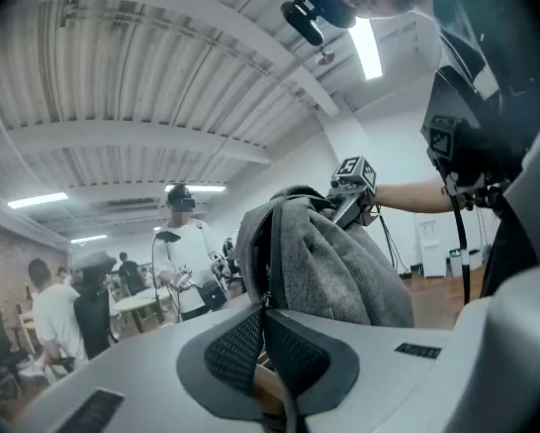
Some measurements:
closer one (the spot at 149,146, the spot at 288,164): The spot at 149,146.
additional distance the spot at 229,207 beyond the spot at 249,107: 2.43 m.
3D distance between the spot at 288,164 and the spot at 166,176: 2.63 m.
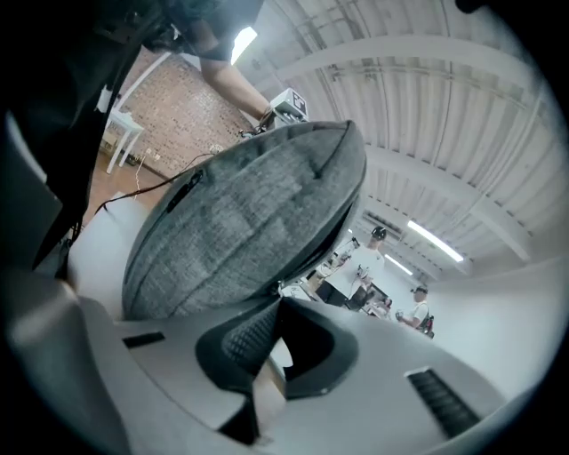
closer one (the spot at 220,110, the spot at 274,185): The spot at 274,185.
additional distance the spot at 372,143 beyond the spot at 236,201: 1.73 m.
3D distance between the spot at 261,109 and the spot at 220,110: 3.37 m.
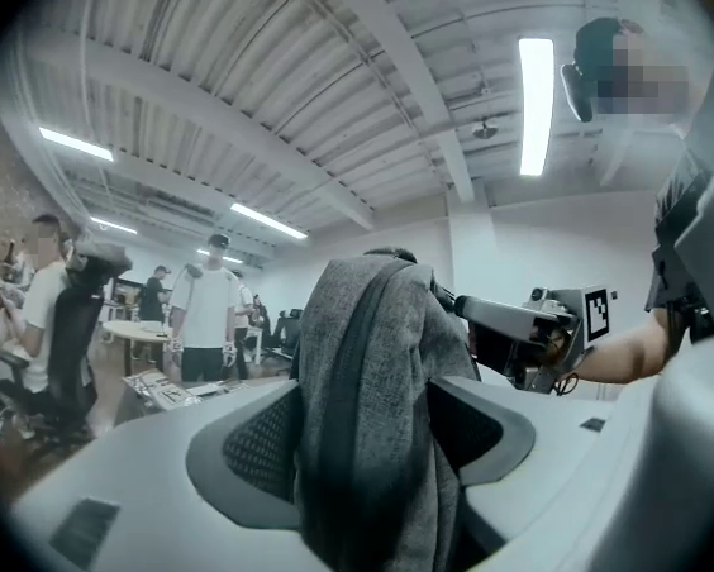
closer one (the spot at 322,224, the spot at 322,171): The spot at 322,171.
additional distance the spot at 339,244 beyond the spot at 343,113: 2.18 m.
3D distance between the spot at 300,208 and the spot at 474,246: 2.85 m.
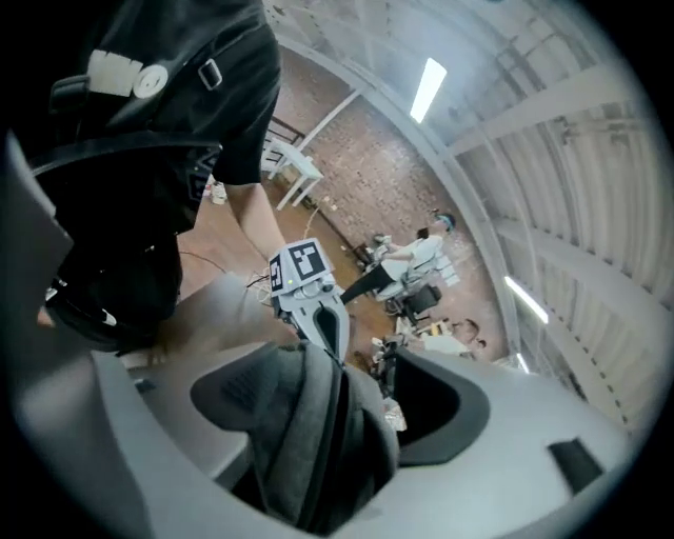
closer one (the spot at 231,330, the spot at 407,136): The spot at 231,330.
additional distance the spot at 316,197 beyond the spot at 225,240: 1.83 m.
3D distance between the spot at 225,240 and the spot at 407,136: 3.32 m.
